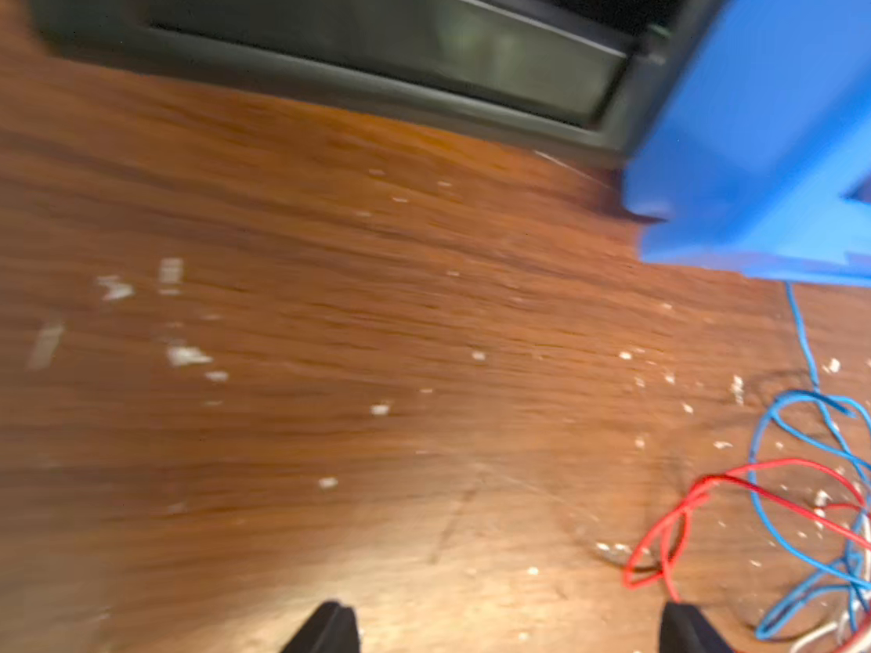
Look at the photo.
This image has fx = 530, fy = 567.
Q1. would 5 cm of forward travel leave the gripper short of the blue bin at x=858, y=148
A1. no

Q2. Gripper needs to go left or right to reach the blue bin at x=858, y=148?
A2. right

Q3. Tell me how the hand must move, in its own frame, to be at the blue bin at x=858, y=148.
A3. right 6.5 cm, up 7.0 cm, forward 3.7 cm

